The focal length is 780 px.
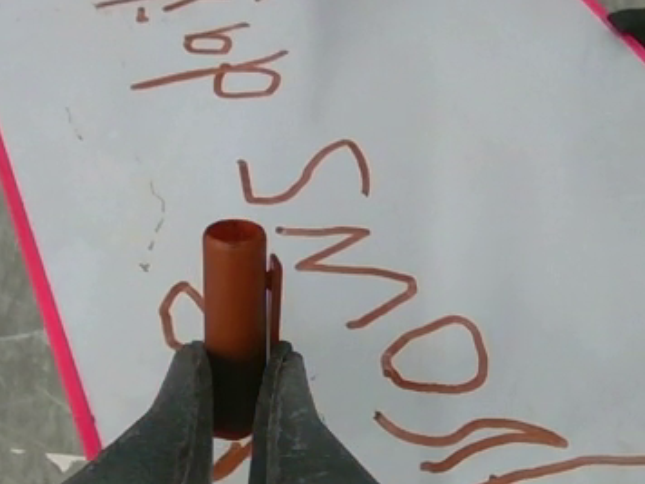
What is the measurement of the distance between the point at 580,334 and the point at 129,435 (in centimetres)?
22.0

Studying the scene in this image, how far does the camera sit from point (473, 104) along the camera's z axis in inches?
13.85

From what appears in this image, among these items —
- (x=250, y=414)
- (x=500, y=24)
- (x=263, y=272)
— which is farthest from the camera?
(x=500, y=24)

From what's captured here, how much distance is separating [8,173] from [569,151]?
0.23m

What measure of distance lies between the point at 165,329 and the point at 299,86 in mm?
134

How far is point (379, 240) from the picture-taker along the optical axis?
0.986 feet

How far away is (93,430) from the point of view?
243 mm

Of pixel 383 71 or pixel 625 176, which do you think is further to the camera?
pixel 383 71

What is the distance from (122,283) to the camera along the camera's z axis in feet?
0.91

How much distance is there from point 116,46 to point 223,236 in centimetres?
25.2

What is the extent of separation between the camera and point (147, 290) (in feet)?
0.91

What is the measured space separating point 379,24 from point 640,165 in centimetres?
13.5

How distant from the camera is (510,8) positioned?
0.40 metres

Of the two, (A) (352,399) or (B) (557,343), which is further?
(B) (557,343)

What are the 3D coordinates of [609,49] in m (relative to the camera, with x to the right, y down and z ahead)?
(0.137, -0.092, 0.385)

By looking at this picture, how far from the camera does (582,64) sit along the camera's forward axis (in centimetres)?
37.5

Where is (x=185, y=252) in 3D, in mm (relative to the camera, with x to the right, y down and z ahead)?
(-51, 4, 288)

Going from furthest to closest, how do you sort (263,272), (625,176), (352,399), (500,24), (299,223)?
(500,24)
(625,176)
(299,223)
(352,399)
(263,272)

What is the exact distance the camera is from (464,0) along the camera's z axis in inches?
15.63

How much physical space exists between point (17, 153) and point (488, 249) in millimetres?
190

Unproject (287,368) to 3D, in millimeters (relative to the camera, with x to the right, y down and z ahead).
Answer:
(-6, 21, 127)

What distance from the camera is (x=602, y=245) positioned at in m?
0.31

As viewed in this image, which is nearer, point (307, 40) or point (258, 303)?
point (258, 303)
